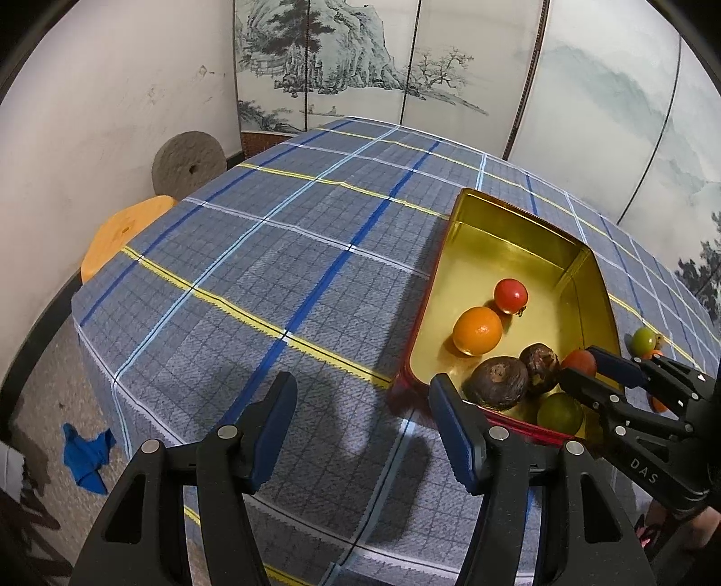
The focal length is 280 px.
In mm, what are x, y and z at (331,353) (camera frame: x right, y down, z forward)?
(-21, 34, 191)

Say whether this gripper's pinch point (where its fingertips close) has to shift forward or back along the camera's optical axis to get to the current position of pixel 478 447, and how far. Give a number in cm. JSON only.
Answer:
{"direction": "back", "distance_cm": 6.3}

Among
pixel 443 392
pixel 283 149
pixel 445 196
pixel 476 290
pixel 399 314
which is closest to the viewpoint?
pixel 443 392

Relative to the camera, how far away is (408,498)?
0.132 m

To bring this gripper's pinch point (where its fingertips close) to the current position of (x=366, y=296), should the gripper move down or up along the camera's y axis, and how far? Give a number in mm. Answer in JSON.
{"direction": "up", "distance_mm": 41}

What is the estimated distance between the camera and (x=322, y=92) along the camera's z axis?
1.015 m

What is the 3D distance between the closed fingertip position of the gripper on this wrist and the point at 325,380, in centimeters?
5.5

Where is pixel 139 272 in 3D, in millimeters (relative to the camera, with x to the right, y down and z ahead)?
(-231, -34, 220)

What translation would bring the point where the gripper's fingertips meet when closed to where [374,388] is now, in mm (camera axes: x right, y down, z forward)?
(9, 21, 47)

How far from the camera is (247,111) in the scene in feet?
4.052

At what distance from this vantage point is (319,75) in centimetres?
94.8

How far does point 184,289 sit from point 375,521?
234mm

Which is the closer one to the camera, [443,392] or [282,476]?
[443,392]

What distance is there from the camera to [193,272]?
0.743 feet

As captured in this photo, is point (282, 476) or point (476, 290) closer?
point (282, 476)

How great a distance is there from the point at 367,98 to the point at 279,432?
1.299 meters

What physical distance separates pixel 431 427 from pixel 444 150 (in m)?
0.512

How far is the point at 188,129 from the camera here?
1.070 metres

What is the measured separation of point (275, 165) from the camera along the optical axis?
1.207ft

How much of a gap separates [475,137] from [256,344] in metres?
0.992

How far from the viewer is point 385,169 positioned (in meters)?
0.378

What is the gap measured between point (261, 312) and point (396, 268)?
0.406 ft

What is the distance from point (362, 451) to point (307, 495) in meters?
0.043

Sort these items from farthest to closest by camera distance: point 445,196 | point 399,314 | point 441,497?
point 445,196 > point 399,314 > point 441,497

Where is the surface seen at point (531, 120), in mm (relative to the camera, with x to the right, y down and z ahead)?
(540, -581, 606)

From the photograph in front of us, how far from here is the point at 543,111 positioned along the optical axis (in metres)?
0.560
